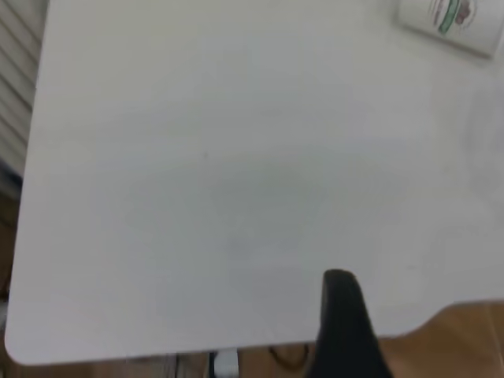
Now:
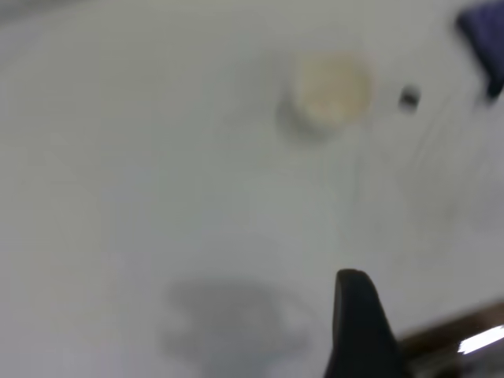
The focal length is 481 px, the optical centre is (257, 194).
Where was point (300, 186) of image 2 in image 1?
[405, 114]
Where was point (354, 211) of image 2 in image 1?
[463, 151]
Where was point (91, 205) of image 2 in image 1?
[182, 88]
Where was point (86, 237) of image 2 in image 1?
[168, 116]
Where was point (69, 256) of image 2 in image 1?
[146, 129]
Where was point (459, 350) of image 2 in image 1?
out of view
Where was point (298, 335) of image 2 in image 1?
[367, 263]
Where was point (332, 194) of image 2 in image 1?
[440, 128]
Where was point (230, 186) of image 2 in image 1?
[327, 99]
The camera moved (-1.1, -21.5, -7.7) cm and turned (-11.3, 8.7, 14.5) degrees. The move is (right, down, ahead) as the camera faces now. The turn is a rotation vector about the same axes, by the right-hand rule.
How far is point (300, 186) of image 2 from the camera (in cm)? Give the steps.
Match in image 1: (405, 114)
Lens distortion: small
Without the rotation = (405, 114) rotated by (11.3, -8.7, -14.5) degrees = (298, -10)
Shift in y = -10 − 186 = -196 px
Pixels from centre = -10 − 194 = -204 px
Depth = (focal length × move down − pixels from centre × move ahead) ÷ shift = (481 × (-21.5) − (-204) × (-7.7)) ÷ (-196) = (-10341.5 − 1570.8) ÷ (-196) = -11912.3 ÷ (-196) = 60.8 cm
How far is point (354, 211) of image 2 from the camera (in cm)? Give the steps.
Match in image 1: (463, 151)
Lens distortion: small
Without the rotation = (463, 151) rotated by (11.3, -8.7, -14.5) degrees = (360, 16)
Shift in y = 16 − 211 = -195 px
Pixels from centre = 16 − 194 = -178 px
Depth = (focal length × move down − pixels from centre × move ahead) ÷ shift = (481 × (-21.5) − (-178) × (-7.7)) ÷ (-195) = (-10341.5 − 1370.6) ÷ (-195) = -11712.1 ÷ (-195) = 60.1 cm
